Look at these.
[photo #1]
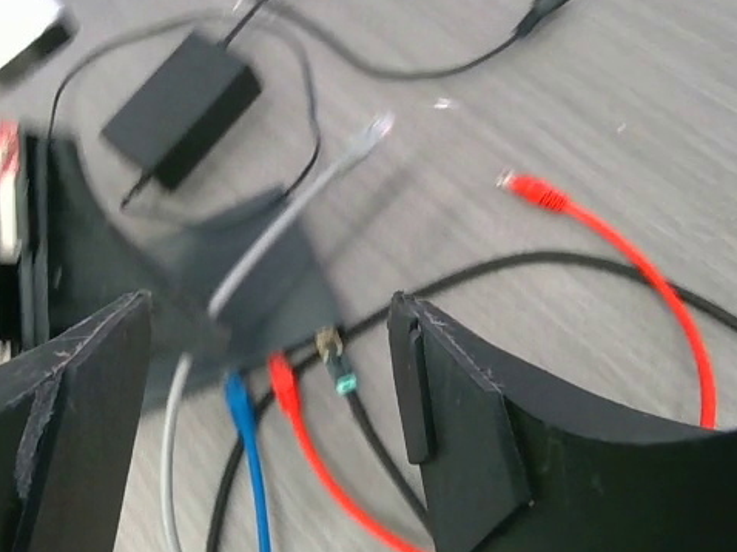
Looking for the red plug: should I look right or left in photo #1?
Right.
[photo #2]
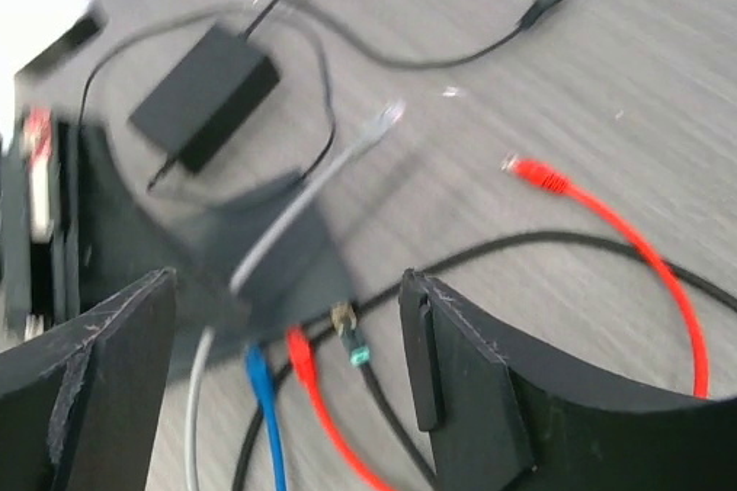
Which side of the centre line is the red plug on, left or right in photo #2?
Right.
